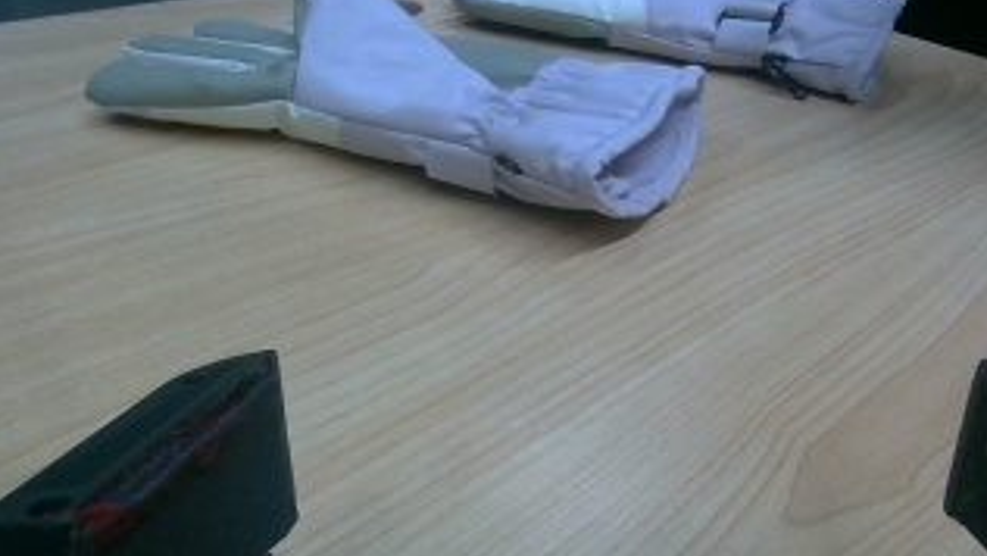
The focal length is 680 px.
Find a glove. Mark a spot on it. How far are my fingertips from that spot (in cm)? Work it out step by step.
Where the fingertips would meet: at (614, 401), depth ≈ 11.4 cm
Glove: at (566, 132), depth ≈ 22.3 cm
Forward = object depth − fingertip depth = 22.3 − 11.4 = 10.9 cm
Right of the fingertips ≈ -0.6 cm
Down from the fingertips ≈ -8.1 cm
Straight-line distance = √(forward² + right² + down²) = √(10.9² + (-0.6)² + (-8.1)²) = 13.6 cm
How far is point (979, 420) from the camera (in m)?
0.083
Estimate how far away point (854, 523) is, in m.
0.151
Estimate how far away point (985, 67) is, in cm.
39.1
